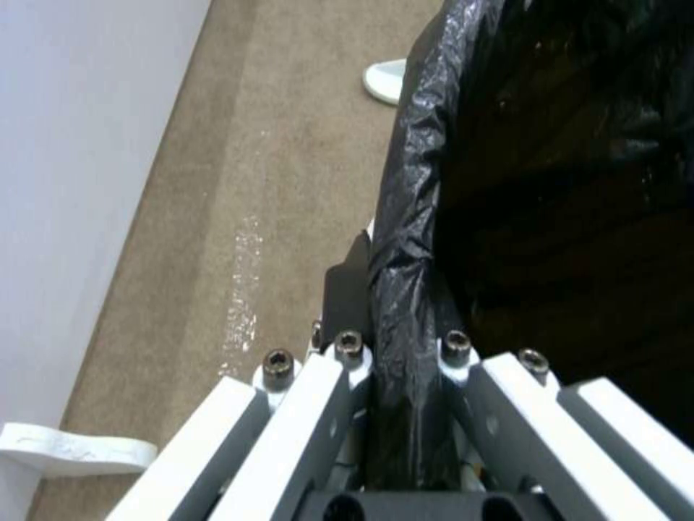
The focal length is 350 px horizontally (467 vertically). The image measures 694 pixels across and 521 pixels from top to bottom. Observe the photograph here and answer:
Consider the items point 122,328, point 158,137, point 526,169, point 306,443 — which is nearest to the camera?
point 306,443

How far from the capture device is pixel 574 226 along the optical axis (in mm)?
200

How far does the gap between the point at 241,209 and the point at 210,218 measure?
0.061 m

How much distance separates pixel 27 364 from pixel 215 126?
19.67 inches

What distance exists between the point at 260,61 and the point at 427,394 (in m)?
0.970

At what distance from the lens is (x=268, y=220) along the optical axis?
68.6 cm

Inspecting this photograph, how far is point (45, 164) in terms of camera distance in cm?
46.1

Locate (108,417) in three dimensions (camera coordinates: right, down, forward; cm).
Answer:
(-35.0, 17.1, 51.0)

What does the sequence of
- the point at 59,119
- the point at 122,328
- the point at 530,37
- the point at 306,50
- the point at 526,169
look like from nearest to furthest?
the point at 530,37 < the point at 526,169 < the point at 59,119 < the point at 122,328 < the point at 306,50

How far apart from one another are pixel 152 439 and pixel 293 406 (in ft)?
1.737

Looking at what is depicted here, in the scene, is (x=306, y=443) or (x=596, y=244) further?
(x=596, y=244)

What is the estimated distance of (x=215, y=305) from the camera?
0.598 m

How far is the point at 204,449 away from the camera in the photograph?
0.068 meters

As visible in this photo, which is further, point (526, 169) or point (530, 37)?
point (526, 169)

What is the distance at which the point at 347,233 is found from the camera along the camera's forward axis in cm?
67.7

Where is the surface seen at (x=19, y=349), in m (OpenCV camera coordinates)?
(-0.398, 0.080, 0.424)

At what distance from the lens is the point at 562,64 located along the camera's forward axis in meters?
0.169

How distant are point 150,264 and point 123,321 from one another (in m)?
0.088

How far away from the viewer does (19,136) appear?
0.423 metres

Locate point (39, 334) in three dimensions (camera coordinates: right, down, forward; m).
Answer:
(-0.399, 0.071, 0.451)

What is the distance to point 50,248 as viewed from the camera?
1.537 ft

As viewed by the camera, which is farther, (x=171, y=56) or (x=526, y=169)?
(x=171, y=56)

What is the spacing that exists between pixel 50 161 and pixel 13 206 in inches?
2.89
